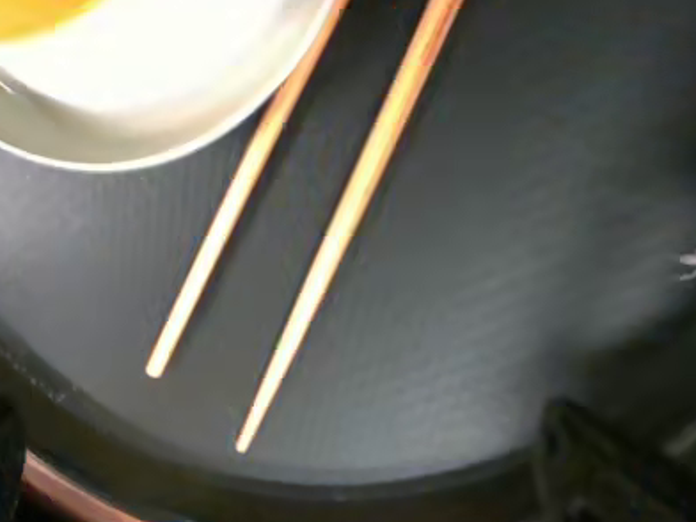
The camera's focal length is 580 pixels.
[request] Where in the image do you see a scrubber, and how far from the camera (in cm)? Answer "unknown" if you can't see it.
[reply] unknown
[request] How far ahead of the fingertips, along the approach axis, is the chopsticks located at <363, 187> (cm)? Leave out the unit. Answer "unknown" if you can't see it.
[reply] 10.7
